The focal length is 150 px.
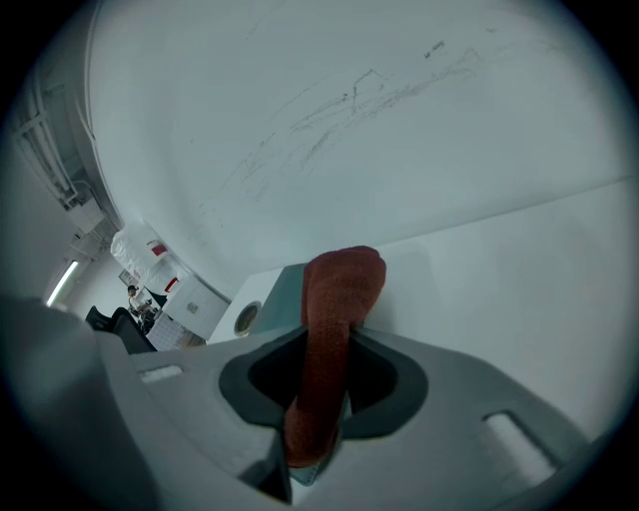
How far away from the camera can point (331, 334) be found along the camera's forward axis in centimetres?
9.0

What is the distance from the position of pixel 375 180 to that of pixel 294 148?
10.4cm

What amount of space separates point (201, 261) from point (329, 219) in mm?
670

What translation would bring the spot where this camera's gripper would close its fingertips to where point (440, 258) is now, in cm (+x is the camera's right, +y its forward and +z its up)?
(12.9, 2.3, 4.7)

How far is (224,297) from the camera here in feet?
2.983

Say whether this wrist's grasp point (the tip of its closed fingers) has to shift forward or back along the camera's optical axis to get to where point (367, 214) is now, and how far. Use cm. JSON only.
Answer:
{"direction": "forward", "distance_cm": 8.0}

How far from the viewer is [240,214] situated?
27.0cm

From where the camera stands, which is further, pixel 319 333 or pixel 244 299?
pixel 244 299

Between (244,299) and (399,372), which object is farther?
(244,299)

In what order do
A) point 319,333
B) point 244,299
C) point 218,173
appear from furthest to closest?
point 244,299, point 218,173, point 319,333

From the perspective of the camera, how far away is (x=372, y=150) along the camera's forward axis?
134mm

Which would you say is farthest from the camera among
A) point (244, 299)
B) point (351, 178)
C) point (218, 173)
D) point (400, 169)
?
point (244, 299)

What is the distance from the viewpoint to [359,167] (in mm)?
151

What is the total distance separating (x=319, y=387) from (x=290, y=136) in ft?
0.775

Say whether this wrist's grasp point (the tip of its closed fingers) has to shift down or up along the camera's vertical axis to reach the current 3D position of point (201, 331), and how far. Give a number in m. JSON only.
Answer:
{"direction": "down", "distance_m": 0.448}

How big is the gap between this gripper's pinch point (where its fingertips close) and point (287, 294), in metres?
0.104

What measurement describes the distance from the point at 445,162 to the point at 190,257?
93.8 centimetres

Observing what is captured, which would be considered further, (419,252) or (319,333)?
(419,252)

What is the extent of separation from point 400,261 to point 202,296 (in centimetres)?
109.6

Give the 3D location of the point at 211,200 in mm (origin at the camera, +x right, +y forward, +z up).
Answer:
(-232, 270, 113)

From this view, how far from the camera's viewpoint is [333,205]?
19.5 centimetres

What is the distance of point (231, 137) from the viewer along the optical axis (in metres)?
0.165

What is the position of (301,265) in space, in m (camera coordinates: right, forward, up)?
(-0.030, 0.230, -0.020)

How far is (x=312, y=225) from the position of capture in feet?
0.757

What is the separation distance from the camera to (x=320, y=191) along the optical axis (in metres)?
0.188

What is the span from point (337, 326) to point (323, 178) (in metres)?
0.163

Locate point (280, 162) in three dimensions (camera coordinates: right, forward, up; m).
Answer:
(-0.053, 0.176, 0.119)
